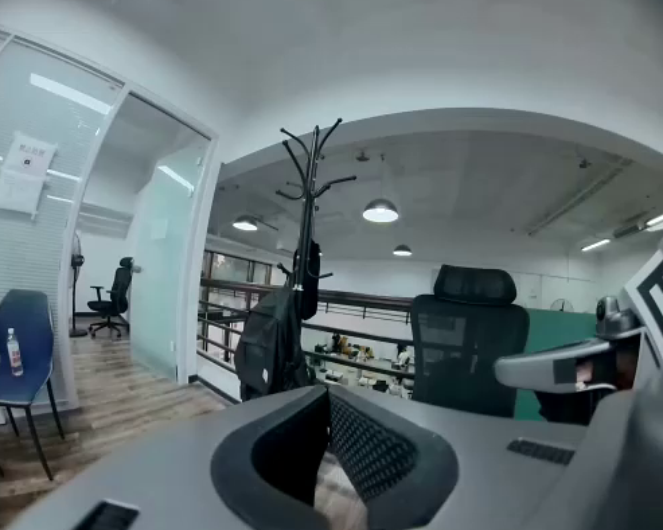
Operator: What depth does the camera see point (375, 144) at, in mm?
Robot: Looks like 2967 millimeters.
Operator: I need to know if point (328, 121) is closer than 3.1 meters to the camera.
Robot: Yes
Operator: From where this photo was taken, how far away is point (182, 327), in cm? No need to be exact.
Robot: Close to 144 centimeters.
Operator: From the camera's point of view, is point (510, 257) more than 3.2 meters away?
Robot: Yes
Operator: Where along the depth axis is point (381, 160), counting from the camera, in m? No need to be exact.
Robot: It's roughly 3.31 meters from the lens.
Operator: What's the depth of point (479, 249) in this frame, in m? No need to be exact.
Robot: It's about 4.68 meters away.
